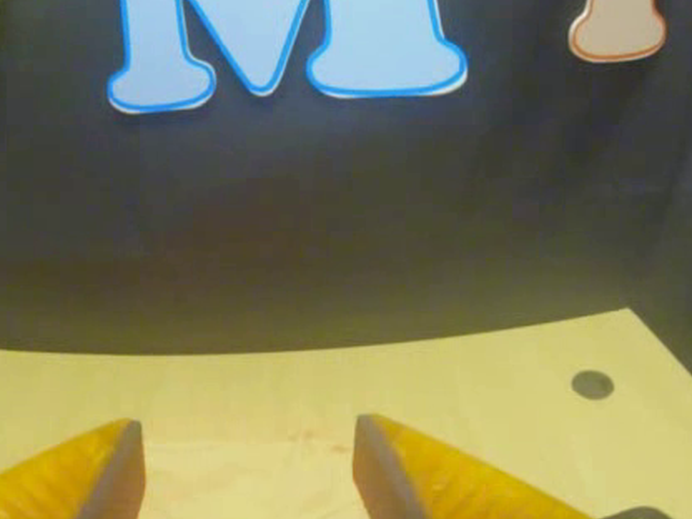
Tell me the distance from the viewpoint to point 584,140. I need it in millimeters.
556
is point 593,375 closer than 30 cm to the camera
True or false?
False
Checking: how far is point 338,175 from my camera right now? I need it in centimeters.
54
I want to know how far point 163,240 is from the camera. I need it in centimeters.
56
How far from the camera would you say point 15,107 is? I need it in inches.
18
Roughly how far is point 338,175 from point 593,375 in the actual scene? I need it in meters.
0.42
